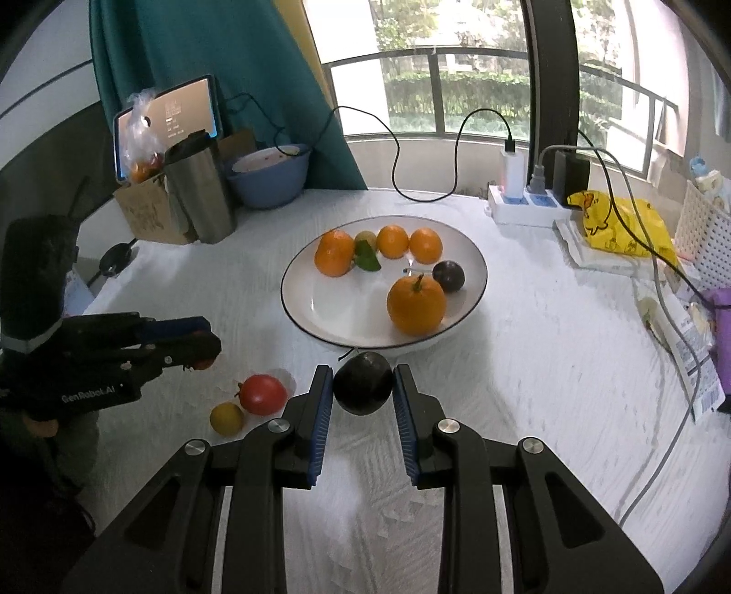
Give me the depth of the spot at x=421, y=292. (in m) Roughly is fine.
0.19 meters
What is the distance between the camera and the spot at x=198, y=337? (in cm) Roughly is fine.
16 centimeters
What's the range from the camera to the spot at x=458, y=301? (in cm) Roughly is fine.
22 centimeters
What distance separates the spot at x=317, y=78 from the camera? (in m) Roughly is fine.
0.31 meters
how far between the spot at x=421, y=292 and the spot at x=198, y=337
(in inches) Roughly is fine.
6 inches
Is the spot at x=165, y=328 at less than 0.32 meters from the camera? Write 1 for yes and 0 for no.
1
